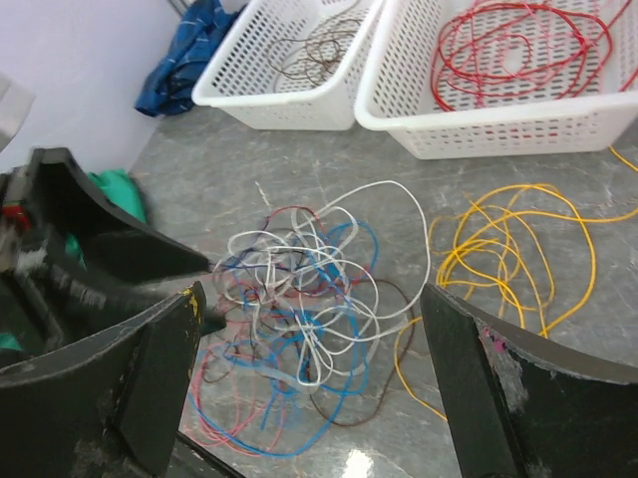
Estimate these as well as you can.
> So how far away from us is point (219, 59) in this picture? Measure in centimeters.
about 59.2 centimeters
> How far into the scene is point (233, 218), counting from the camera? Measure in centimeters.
about 56.1 centimeters
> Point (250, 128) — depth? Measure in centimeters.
about 64.8 centimeters
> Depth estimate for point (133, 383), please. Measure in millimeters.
about 92 millimeters
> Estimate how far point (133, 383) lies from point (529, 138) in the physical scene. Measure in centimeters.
about 38.0 centimeters
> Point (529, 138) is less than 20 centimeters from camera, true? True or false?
false
